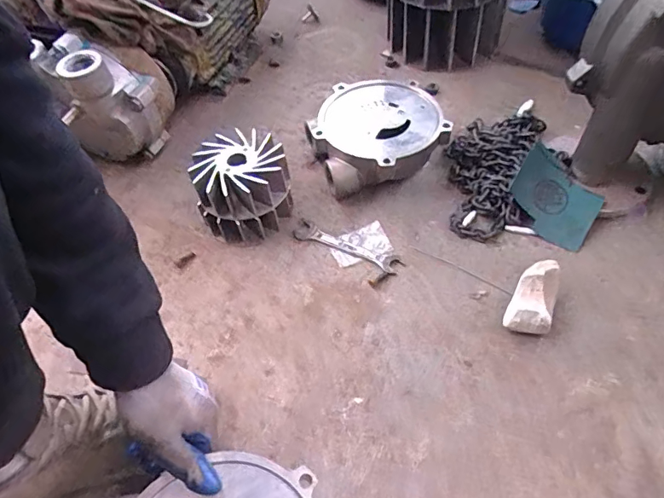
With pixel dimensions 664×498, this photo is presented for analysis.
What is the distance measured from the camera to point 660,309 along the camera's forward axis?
1.996ft

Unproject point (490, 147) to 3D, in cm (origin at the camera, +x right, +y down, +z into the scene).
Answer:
(25.2, -16.0, 74.9)

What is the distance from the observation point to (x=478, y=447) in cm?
52.5

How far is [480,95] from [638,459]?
640 millimetres

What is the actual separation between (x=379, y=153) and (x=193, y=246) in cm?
31.1

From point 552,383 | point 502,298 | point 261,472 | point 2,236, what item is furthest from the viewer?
point 502,298

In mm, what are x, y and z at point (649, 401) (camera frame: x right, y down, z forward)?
(371, 178, 542)

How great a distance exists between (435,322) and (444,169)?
0.27 metres

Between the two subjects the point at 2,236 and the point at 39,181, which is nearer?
the point at 2,236

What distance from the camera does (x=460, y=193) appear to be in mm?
730

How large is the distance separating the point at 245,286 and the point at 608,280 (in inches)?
19.79

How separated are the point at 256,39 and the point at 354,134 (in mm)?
454

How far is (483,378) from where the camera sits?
0.57 meters

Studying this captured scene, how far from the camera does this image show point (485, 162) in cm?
73.8

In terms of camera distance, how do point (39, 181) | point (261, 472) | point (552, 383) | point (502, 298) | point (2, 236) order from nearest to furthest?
point (2, 236) → point (39, 181) → point (261, 472) → point (552, 383) → point (502, 298)

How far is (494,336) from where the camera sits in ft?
1.96

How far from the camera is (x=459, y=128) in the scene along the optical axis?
2.587 feet

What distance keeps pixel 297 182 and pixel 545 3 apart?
2.181 ft

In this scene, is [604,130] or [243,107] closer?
[604,130]

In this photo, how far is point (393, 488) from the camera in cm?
51.1

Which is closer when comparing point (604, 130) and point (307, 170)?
point (604, 130)

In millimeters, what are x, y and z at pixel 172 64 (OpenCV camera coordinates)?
(-273, -317, 831)

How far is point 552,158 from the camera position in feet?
2.38
